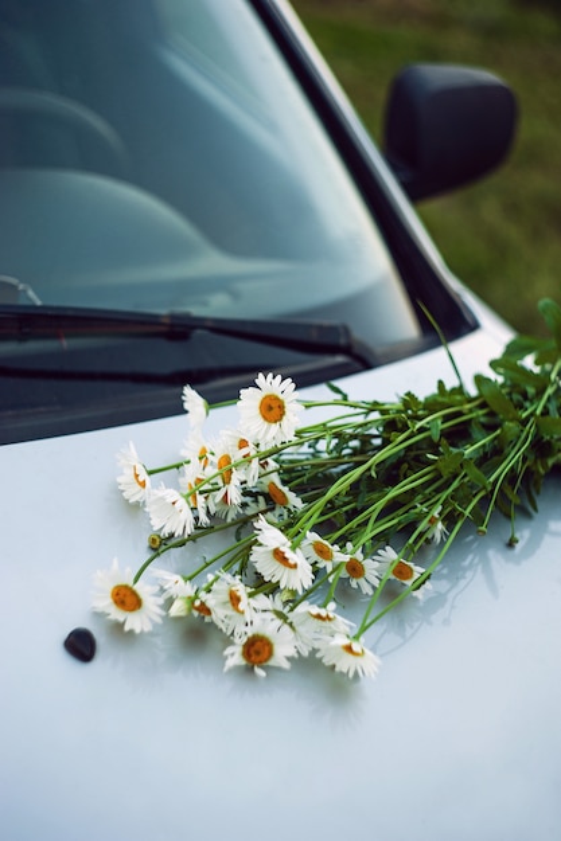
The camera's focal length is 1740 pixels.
> what length is the daisy flower @ <280, 559>
0.06 m
> width of the side mirror housing @ <447, 126>?
0.18 m
> Please check if the green leaf @ <518, 372>'s width goes beyond 0.03 m.
No
> Which object lies further away from the lens, the daisy flower @ <280, 559> or the green leaf @ <518, 372>?
The green leaf
> what depth is the side mirror housing @ <447, 126> at
2.15 m
